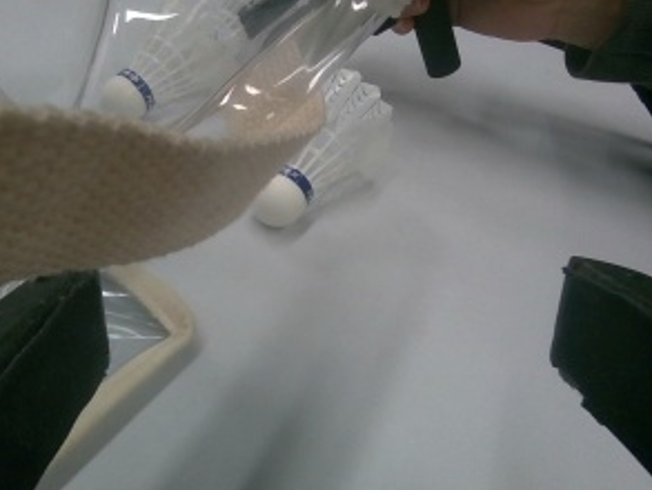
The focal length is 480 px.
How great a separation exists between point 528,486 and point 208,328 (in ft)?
0.402

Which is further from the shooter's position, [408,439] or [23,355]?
[408,439]

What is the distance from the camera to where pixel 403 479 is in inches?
6.17

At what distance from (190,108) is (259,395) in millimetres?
184

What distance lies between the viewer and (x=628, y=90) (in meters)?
0.500

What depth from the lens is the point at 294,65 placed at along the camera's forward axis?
0.114 m

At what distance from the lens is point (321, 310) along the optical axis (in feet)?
0.651

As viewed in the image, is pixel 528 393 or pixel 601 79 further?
pixel 601 79

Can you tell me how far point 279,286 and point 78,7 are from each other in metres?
0.302

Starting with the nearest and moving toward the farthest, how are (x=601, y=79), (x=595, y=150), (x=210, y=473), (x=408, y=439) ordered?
(x=210, y=473)
(x=408, y=439)
(x=601, y=79)
(x=595, y=150)

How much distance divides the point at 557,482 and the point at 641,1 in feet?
0.855

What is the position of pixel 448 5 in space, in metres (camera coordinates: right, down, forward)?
(0.078, -0.154, 0.319)

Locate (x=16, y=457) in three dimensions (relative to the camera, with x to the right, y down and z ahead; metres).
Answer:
(-0.041, 0.028, 0.060)

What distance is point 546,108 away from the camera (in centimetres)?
41.7

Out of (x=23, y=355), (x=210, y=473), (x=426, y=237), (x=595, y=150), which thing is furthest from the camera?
(x=595, y=150)

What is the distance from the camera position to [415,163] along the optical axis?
11.82 inches

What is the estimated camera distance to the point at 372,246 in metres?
0.236

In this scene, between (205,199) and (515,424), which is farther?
(515,424)

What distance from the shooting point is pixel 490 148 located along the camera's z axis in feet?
1.117

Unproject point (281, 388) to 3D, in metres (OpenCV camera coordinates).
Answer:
(-0.016, 0.050, 0.168)

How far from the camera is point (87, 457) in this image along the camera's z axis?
133 mm

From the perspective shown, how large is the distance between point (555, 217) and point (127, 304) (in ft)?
0.803

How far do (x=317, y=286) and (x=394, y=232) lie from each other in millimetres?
60
